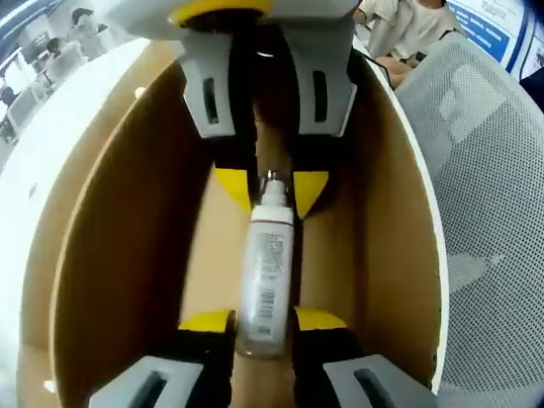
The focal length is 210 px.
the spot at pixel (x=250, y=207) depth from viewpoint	0.141 m
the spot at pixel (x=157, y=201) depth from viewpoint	0.137 m
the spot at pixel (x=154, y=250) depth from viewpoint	0.132 m
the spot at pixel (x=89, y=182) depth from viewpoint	0.076 m
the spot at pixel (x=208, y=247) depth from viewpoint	0.148 m
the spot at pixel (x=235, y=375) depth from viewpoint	0.105 m
